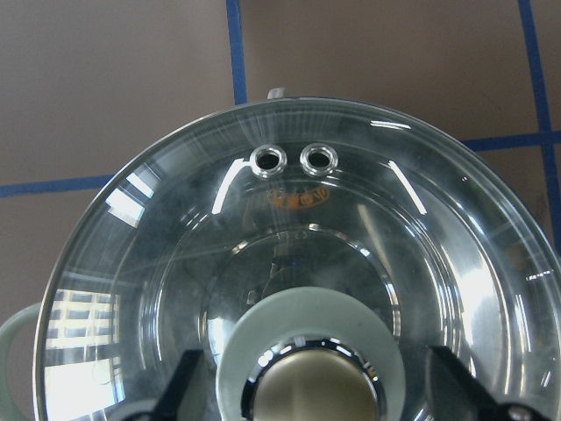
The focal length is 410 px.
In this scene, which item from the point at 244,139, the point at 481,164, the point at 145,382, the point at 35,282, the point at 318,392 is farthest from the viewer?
the point at 35,282

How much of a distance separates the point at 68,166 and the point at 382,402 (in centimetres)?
30.1

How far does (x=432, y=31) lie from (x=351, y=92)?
0.084 meters

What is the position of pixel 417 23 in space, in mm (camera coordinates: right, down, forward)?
(108, -151, 331)

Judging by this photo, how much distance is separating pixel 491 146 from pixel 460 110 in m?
0.038

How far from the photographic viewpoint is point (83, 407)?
7.26 inches

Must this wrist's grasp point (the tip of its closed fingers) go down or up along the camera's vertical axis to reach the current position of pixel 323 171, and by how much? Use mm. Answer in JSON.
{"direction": "up", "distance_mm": 78}

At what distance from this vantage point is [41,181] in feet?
1.068

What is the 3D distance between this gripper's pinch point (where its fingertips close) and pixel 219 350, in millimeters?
64

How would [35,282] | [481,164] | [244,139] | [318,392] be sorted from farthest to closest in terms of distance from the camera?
[35,282]
[244,139]
[481,164]
[318,392]

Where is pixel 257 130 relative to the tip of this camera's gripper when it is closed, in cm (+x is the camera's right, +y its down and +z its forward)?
(-2.4, -9.7, 3.2)

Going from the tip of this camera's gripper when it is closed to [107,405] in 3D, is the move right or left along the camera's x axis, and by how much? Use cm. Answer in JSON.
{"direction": "left", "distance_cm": 9.7}

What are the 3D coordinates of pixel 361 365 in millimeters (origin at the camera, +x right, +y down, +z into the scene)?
(24, 49, 127)

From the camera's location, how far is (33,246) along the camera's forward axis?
0.321 m

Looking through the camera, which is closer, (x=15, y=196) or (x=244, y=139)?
(x=244, y=139)

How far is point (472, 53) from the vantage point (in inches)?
12.92

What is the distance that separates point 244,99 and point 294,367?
249mm

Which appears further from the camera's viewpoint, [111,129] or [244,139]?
[111,129]

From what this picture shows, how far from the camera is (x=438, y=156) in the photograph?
18.1 cm

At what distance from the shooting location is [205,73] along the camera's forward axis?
0.331 metres

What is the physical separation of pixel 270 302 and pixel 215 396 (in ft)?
0.118

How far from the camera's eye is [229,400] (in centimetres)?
13.9

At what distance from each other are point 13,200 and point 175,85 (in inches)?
6.29

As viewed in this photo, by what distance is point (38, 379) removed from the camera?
0.173 m

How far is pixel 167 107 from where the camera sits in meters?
0.329

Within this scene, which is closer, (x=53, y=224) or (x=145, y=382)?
(x=145, y=382)

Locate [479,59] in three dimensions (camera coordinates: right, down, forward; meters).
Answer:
(0.157, -0.121, 0.328)
